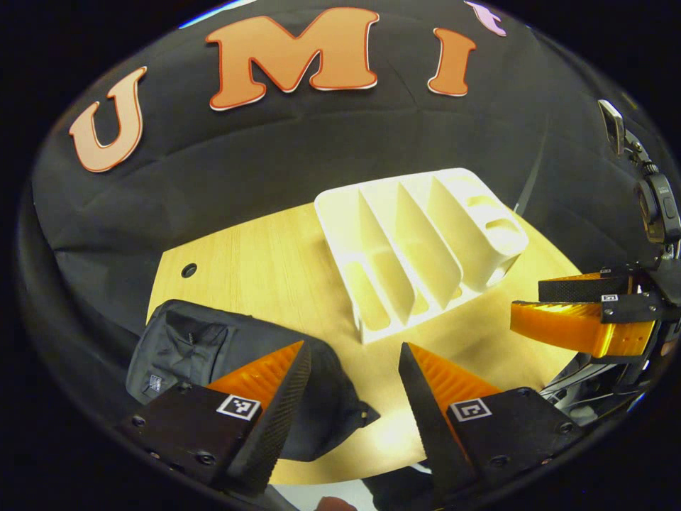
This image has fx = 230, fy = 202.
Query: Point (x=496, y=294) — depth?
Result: That's 39.8 cm.
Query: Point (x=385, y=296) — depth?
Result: That's 42.3 cm.
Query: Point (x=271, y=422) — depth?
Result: That's 6.0 cm.
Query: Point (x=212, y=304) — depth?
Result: That's 45.5 cm.
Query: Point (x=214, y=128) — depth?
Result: That's 36.9 cm.
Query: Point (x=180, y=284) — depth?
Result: That's 50.7 cm.
